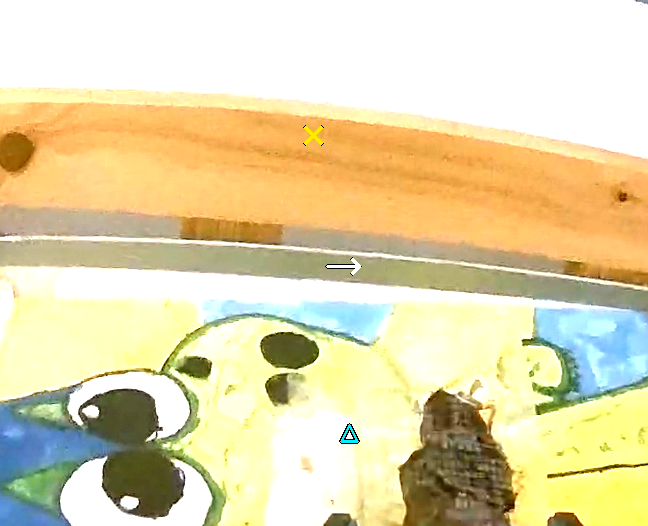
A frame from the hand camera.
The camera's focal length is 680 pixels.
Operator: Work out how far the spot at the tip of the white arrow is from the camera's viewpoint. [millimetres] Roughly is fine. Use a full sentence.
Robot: The camera is separated from the spot at the tip of the white arrow by 300 mm.
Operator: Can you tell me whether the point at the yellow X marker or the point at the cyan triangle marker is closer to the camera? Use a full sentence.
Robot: Comparing the point at the yellow X marker and the point at the cyan triangle marker, the smaller distance from the camera belongs to the point at the cyan triangle marker.
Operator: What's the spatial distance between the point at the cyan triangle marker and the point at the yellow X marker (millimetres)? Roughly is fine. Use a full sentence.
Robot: The distance separating the point at the cyan triangle marker and the point at the yellow X marker is roughly 125 mm.
